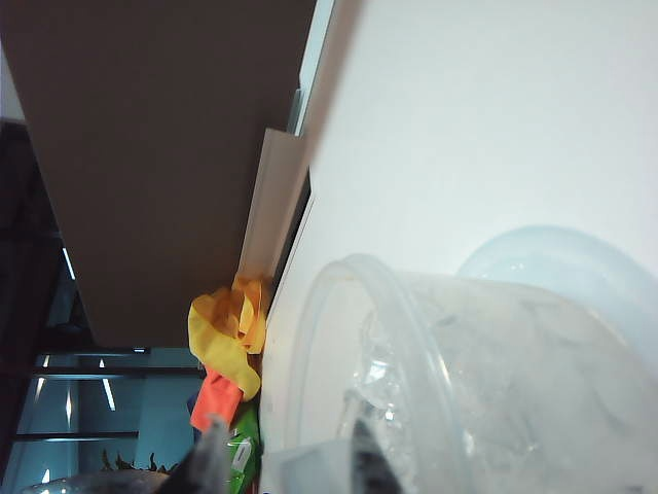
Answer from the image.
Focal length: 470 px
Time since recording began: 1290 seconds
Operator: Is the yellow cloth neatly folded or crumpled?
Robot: Crumpled
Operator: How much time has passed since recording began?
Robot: 1290 seconds
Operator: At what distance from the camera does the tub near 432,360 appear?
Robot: 3.8 in.
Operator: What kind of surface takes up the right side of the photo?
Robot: It is a plain, smooth white surface.
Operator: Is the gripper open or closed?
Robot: It's hard to tell, because only blurry shapes that may be the gripper show at the bottom edge.
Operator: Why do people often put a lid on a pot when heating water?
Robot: A lid keeps the heat in, so the water boils sooner.
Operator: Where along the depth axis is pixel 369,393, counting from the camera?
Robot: 7.2 in.
